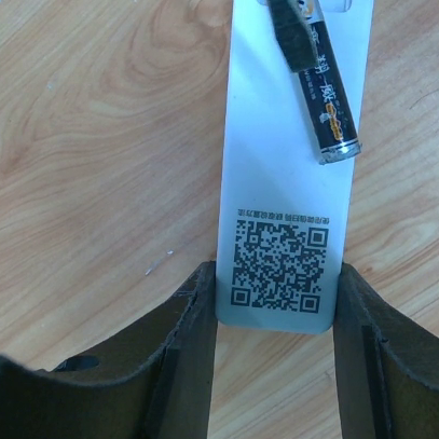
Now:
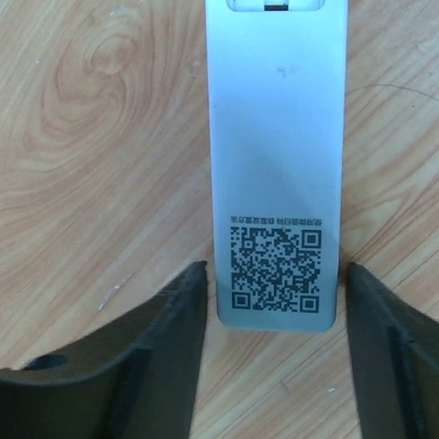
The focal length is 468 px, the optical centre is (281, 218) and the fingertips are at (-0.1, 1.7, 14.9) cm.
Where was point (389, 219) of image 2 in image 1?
out of view
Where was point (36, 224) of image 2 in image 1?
[94, 173]
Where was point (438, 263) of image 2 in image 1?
out of view
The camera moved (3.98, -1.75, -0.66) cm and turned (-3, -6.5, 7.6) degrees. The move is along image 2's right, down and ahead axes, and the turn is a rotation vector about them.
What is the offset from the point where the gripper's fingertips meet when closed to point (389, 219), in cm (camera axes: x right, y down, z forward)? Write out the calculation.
In image 1: out of view, so can't triangulate
Depth by eye ~ 14.5 cm
Right of the camera = (x - centre x) * depth / focal length = (389 - 281) * 14.5 / 468 = 3.3 cm
Down from the camera = (y - centre y) * depth / focal length = (219 - 218) * 14.5 / 468 = 0.0 cm
Offset = (right, down, depth) - fingertips = (3.3, 0.0, 14.5) - (-0.1, 1.7, 14.9) = (3.4, -1.7, -0.4) cm
Between the fingers? maybe
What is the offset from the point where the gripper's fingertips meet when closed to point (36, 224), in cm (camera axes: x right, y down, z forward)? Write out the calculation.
In image 1: (94, 173)
Lens distortion: small
Corrected for the turn = (94, 173) rotated by (3, 6.5, -7.6) degrees = (147, 171)
Parallax in x = 147 - 36 = 111 px
Pixels from centre = 147 - 281 = -134 px
Depth = (focal length * move right - pixels from centre * move ahead) / parallax = (468 * 3.98 - (-134) * (-0.66)) / 111 = (1862.64 - 88.44) / 111 = 1774.2 / 111 = 16.0 cm
Right of the camera = (x - centre x) * depth / focal length = (36 - 281) * 16.0 / 468 = -8.4 cm
Down from the camera = (y - centre y) * depth / focal length = (224 - 218) * 16.0 / 468 = 0.2 cm
Offset = (right, down, depth) - fingertips = (-8.4, 0.2, 16.0) - (-0.1, 1.7, 14.9) = (-8.3, -1.5, 1.1) cm
Between the fingers? no
